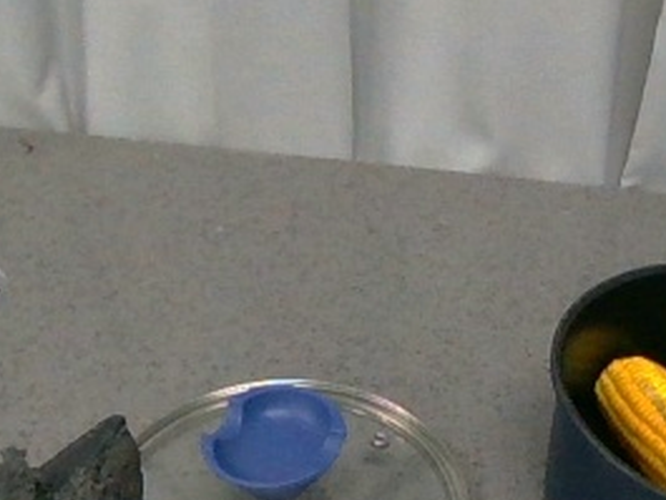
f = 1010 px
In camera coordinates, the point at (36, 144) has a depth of 0.773 m.
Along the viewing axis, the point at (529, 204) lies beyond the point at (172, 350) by 0.129 m.
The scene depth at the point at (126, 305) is 0.601 m.
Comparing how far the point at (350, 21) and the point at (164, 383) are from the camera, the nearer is the point at (164, 383).
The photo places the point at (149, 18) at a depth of 0.723 m.
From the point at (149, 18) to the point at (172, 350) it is 0.272 m.
